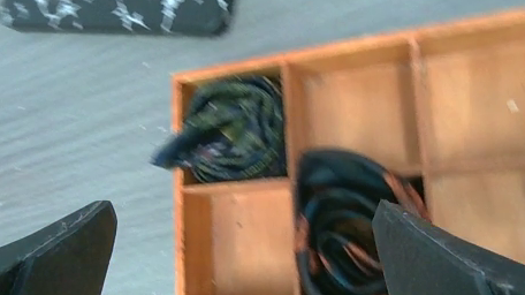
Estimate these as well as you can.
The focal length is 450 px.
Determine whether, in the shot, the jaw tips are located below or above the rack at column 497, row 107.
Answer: below
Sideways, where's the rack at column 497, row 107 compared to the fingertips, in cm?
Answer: right: 16.8 cm
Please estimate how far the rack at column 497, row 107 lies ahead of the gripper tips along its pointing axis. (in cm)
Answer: 13.6 cm
